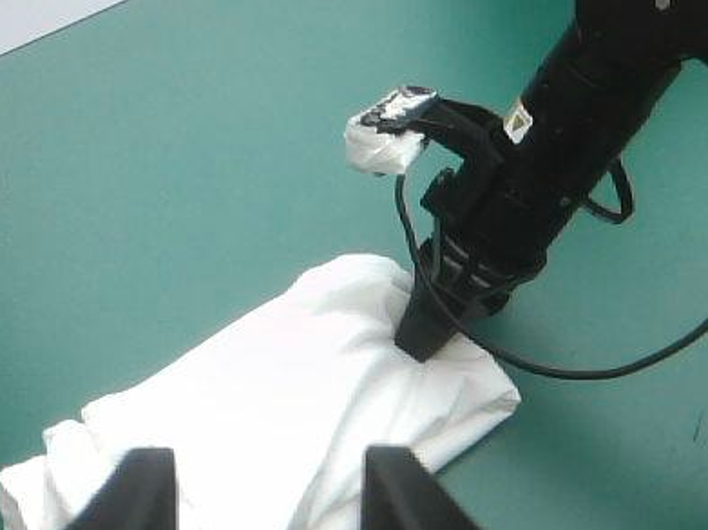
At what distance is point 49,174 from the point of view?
24.56 inches

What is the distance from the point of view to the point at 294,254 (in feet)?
1.94

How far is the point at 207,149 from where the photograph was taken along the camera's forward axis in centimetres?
64.1

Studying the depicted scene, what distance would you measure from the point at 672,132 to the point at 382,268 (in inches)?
9.46

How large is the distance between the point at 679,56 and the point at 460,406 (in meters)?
0.23

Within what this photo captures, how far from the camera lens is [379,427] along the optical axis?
0.51 metres

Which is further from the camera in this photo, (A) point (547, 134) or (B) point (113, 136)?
(B) point (113, 136)

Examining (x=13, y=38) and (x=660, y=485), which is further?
(x=13, y=38)

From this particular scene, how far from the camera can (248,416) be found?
50.0cm

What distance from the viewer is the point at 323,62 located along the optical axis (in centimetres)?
69.3

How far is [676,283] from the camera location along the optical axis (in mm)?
590

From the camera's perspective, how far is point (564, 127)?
1.347ft

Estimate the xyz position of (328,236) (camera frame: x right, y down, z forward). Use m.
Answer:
(-0.017, -0.019, 0.601)

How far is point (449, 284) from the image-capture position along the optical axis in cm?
47.8

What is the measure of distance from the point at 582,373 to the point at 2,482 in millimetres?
331

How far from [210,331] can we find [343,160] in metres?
0.17

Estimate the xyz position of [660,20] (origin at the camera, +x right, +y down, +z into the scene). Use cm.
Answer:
(11.6, -9.4, 36.1)

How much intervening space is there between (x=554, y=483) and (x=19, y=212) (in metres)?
0.39

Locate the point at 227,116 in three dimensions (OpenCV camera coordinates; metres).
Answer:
(-0.094, -0.110, 0.659)

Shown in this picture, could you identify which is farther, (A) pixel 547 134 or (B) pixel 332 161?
(B) pixel 332 161

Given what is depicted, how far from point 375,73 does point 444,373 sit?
10.70 inches
